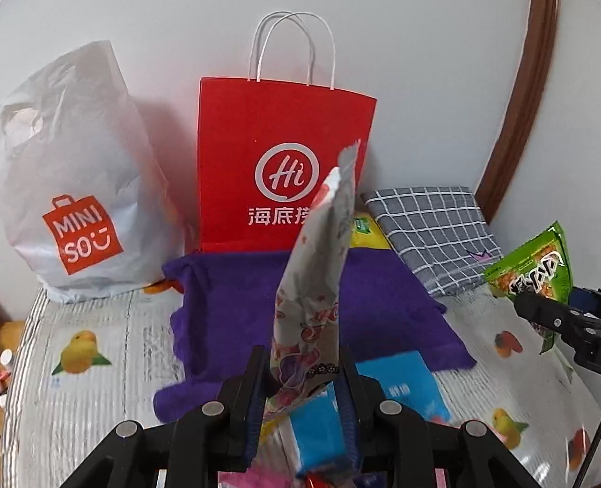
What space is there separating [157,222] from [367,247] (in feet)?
1.06

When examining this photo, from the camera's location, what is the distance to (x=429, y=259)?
1.512ft

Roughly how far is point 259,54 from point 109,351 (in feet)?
1.43

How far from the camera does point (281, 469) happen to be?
175 mm

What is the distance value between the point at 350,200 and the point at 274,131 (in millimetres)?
282

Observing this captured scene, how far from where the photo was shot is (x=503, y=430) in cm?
23.9

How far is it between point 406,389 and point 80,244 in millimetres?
393

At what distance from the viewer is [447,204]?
22.73 inches

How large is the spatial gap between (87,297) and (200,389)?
0.24m

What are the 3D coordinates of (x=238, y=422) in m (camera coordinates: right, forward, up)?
(-0.016, 0.064, -0.046)

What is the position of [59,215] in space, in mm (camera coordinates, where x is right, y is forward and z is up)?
(-278, 246, 44)

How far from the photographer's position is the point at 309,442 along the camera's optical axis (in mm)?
181

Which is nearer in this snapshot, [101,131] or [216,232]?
[101,131]

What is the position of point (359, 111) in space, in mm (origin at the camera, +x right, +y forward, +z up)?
(76, 344, 176)

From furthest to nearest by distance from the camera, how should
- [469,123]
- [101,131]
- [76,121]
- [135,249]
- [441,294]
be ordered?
[469,123], [441,294], [135,249], [101,131], [76,121]

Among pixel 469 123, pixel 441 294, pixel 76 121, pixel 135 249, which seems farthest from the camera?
pixel 469 123

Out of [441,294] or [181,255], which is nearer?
[181,255]

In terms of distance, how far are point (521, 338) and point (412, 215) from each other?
317mm

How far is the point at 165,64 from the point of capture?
0.31 meters

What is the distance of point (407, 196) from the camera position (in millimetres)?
542

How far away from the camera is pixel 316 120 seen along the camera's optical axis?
33.3 centimetres

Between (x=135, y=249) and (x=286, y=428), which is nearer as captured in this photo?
(x=286, y=428)

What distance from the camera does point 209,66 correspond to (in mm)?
336
